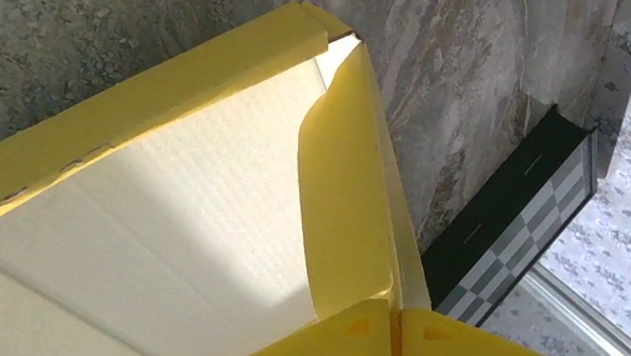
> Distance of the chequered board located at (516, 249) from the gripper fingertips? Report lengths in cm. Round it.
41
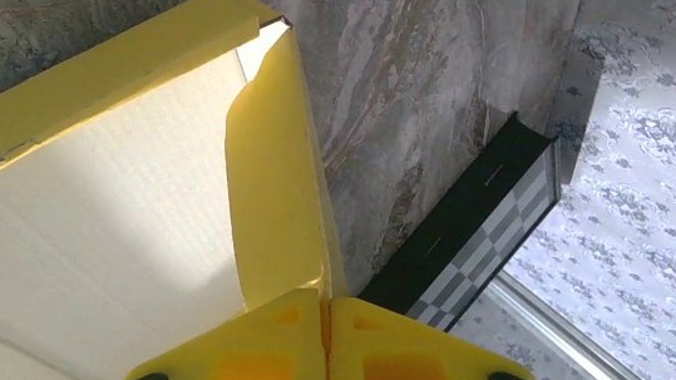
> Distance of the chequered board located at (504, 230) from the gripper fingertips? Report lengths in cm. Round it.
42
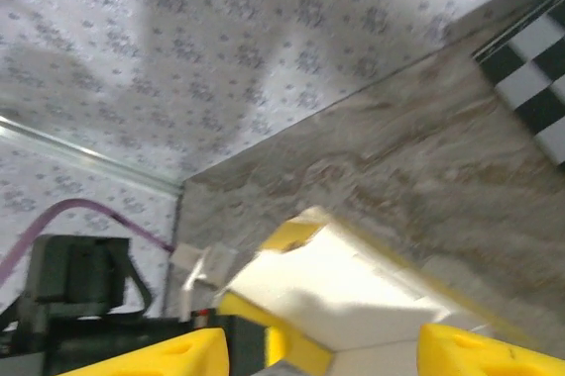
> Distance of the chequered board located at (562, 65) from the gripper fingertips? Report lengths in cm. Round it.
42
